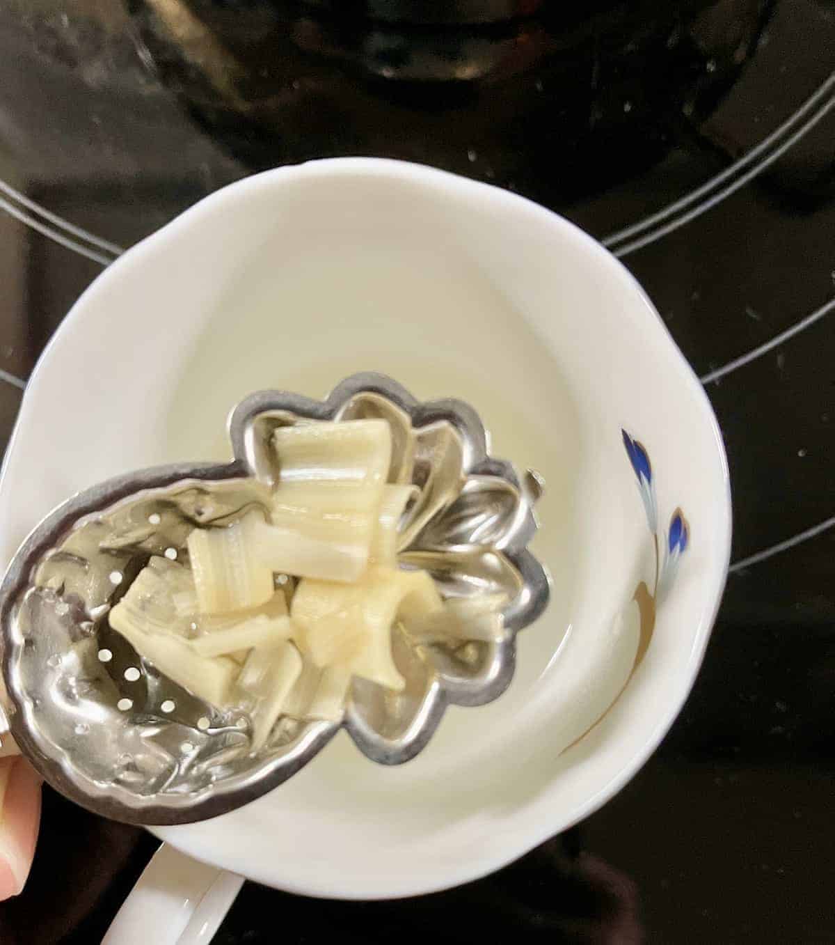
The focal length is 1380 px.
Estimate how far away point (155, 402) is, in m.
0.171
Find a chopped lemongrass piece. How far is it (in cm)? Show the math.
Pixel: (179, 661)
Edges: (110, 618), (229, 691)
Span in pixels = sqrt((229 - 110)^2 + (691 - 618)^2) = 140 px
Real span ≈ 1.6 cm
Depth = focal length * real span / span in pixels = 1380 * 1.6 / 140 = 15.8 cm
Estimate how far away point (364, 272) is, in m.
0.170
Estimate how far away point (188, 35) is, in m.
0.170
